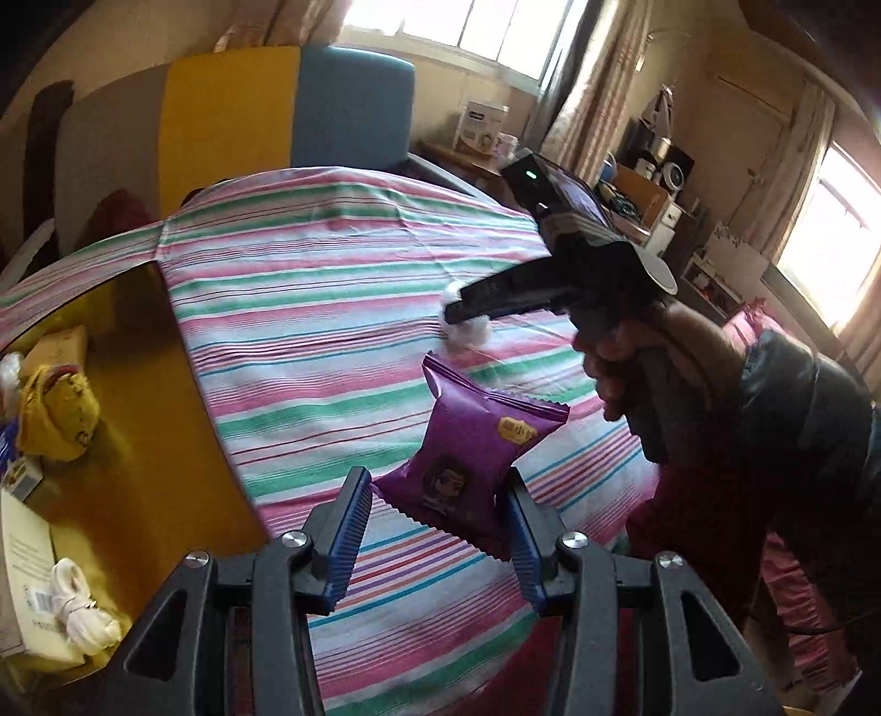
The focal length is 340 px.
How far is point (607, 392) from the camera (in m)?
0.188
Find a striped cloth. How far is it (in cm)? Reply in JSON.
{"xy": [307, 282], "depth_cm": 31.5}
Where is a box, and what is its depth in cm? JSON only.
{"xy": [482, 120], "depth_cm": 94.9}
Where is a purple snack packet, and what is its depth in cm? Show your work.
Location: (478, 431)
Edges: (438, 528), (495, 390)
Apparent size = sqrt((495 - 438)**2 + (528 - 390)**2) = 149 px
Real size ~ 5.3 cm
Depth = focal length * real size / apparent size = 340 * 5.3 / 149 = 12.1 cm
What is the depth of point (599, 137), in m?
1.178
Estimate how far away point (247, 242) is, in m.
0.339
